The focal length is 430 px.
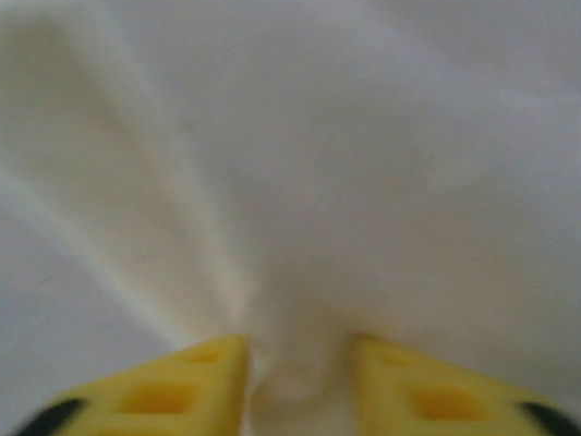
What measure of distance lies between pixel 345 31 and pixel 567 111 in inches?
7.19

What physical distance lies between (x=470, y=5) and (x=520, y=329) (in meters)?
0.242

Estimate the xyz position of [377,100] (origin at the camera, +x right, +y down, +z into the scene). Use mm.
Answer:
(63, -84, 305)

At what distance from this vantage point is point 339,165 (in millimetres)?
282

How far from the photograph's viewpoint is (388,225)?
0.844 feet

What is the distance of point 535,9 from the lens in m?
0.294

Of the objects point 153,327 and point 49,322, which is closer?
point 153,327

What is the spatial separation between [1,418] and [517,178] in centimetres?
38.6

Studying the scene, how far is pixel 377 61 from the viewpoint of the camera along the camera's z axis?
32.5 centimetres

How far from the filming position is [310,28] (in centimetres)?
36.4

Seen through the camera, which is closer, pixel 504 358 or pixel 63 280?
pixel 504 358

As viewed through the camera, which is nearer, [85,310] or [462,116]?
[462,116]

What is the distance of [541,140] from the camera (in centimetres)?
25.4

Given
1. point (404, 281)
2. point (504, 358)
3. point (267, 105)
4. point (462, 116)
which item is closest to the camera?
point (504, 358)

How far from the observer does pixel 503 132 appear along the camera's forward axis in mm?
264

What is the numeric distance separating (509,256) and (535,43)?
15.6cm

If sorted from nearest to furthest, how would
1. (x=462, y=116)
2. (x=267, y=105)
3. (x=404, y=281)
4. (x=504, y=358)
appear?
1. (x=504, y=358)
2. (x=404, y=281)
3. (x=462, y=116)
4. (x=267, y=105)

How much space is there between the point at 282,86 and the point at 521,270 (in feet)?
0.676

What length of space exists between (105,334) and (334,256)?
0.178 metres

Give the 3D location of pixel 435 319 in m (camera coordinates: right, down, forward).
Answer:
(0.077, 0.054, 0.228)

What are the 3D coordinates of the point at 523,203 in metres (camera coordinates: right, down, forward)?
(0.133, -0.008, 0.241)

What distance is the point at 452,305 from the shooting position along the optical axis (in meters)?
0.229

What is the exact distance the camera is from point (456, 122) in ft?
0.915
